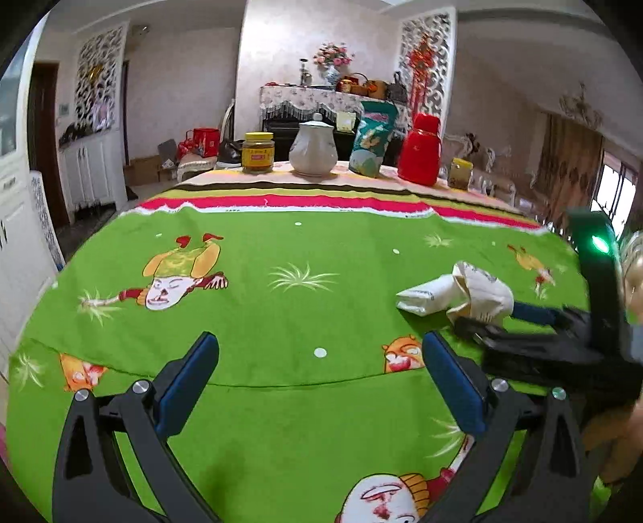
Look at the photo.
In this image, the depth of the surface at (x=158, y=326) is roughly 7.1 inches.
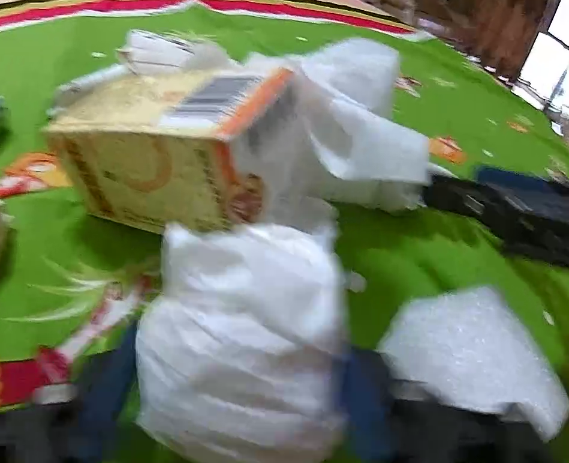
In this image, the depth of the surface at (x=207, y=245) is roughly 3.7 inches.
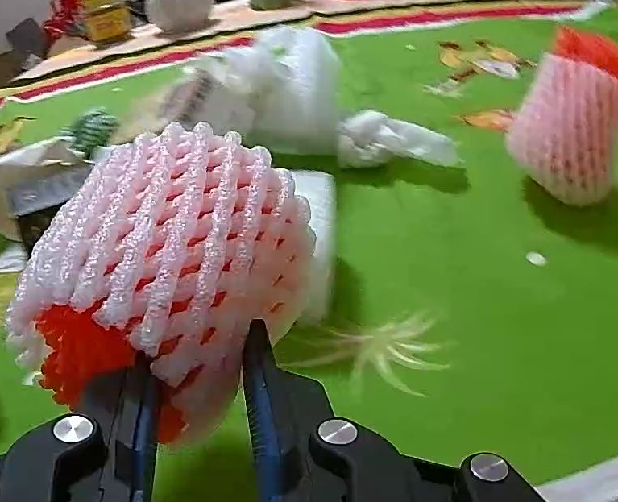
In this image, the depth of the surface at (x=55, y=39) is roughly 119.7 inches.
